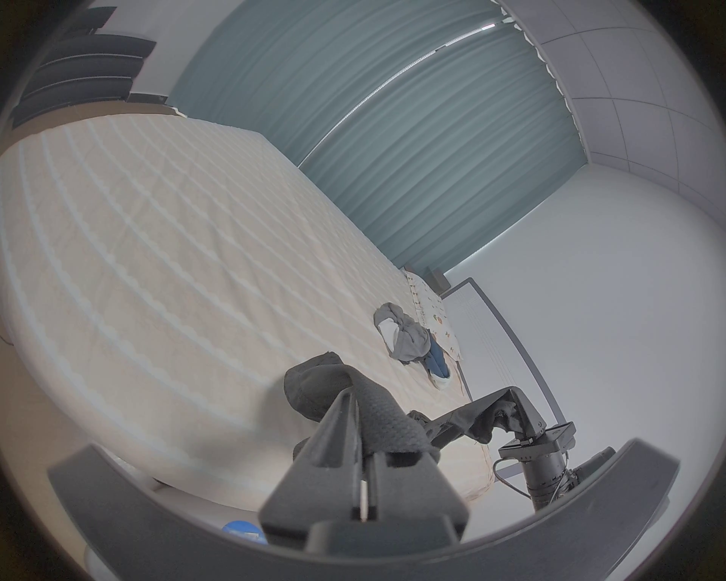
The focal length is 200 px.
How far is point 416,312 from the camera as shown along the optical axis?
121.4 cm

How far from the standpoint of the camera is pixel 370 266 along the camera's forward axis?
3.422ft

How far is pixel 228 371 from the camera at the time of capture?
0.776 ft

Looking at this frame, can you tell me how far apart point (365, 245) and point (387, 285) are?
0.32m

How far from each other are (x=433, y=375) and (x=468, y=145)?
173.1 centimetres

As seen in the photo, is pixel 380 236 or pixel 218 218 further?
pixel 380 236

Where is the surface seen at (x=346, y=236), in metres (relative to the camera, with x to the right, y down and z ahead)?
(-0.087, -0.287, 1.036)

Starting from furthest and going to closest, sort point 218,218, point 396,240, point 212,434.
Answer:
point 396,240 → point 218,218 → point 212,434

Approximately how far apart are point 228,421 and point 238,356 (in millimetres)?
99

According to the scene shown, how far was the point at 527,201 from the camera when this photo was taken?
148.7 cm

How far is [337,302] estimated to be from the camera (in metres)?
0.58

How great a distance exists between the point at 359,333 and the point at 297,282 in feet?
0.75

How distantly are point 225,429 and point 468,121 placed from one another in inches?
82.02

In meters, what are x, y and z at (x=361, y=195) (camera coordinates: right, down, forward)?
(-0.012, -0.790, 1.545)

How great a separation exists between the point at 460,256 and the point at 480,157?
0.96m

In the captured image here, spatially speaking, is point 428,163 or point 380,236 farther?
point 380,236

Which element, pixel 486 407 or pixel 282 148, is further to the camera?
pixel 282 148

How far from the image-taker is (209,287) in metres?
0.28

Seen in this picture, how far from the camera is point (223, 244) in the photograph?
0.35 meters

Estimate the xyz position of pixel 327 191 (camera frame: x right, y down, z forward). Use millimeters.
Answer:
(-296, -825, 1523)

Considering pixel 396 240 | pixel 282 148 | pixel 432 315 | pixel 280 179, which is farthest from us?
pixel 396 240

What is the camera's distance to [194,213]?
32.6cm

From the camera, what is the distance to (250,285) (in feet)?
1.18
